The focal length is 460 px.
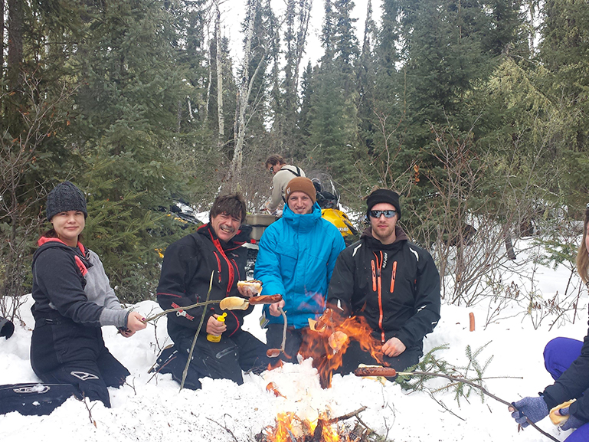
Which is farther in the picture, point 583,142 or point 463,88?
point 583,142

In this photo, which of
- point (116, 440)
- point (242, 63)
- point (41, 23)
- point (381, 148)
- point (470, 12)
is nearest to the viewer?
point (116, 440)

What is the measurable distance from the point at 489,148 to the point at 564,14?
6.25 m

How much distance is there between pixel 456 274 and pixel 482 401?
2596mm

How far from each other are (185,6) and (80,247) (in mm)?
20329

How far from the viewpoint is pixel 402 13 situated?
28113 mm

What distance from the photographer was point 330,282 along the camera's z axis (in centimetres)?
371

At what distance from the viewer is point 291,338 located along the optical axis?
382 centimetres

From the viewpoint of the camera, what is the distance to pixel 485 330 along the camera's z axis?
408cm

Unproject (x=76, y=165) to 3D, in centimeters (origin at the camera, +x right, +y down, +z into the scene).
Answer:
(-252, -64, 552)

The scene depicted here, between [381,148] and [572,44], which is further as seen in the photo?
[572,44]

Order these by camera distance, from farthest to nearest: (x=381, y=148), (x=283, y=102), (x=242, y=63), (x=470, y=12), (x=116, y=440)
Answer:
1. (x=283, y=102)
2. (x=242, y=63)
3. (x=470, y=12)
4. (x=381, y=148)
5. (x=116, y=440)

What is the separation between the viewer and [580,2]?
10.6 metres

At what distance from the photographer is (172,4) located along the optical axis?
1053 centimetres

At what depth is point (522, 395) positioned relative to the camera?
3078mm

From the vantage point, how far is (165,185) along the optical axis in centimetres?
599

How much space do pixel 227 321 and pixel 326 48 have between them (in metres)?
33.4

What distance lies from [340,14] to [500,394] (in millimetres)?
34834

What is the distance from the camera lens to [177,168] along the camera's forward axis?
19.1 feet

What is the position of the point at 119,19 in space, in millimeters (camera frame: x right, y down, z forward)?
(-2113, -2453, 5755)

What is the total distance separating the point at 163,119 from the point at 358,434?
4635 mm

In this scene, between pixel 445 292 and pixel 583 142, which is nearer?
pixel 445 292

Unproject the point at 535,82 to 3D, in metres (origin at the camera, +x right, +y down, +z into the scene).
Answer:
(6.75, -3.88, 12.25)
